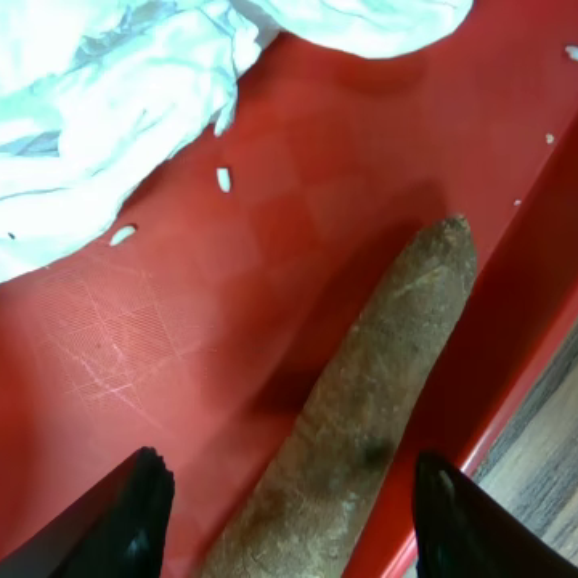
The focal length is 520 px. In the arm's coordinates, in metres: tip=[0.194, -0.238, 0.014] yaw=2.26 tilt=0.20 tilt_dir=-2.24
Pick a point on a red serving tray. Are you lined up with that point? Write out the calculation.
Red serving tray: pixel (156, 344)
Going straight down, the gripper lands at: (287, 460)
Gap right in the image ~ -0.030 m
Gap up in the image ~ 0.017 m
Image right, in the arm's axes = (cos(yaw), sin(yaw)) = (cos(2.26), sin(2.26)) = (-0.636, 0.772)
Image up, in the arm's axes = (-sin(yaw), cos(yaw)) = (-0.772, -0.636)
Move = gap right * image right + gap up * image up = -0.030 * (-0.636, 0.772) + 0.017 * (-0.772, -0.636) = (0.006, -0.034) m
New position = tip + move = (0.194, -0.238) + (0.006, -0.034) = (0.200, -0.272) m
Distance to move = sqrt(0.006**2 + (-0.034)**2) = 0.035 m
Lined up (within 0.02 m)? 0.035 >= 0.02, so no
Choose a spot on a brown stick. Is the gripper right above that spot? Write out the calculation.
Brown stick: pixel (293, 532)
Going straight down, the gripper lands at: (287, 460)
Gap right in the image ~ 0.001 m
Gap up in the image ~ -0.011 m
Image right, in the arm's axes = (cos(yaw), sin(yaw)) = (cos(2.26), sin(2.26)) = (-0.636, 0.772)
Image up, in the arm's axes = (-sin(yaw), cos(yaw)) = (-0.772, -0.636)
Move = gap right * image right + gap up * image up = 0.001 * (-0.636, 0.772) + (-0.011) * (-0.772, -0.636) = (0.008, 0.008) m
New position = tip + move = (0.194, -0.238) + (0.008, 0.008) = (0.202, -0.230) m
Distance to move = sqrt(0.008**2 + 0.008**2) = 0.011 m
Lined up (within 0.02 m)? 0.011 < 0.02, so yes
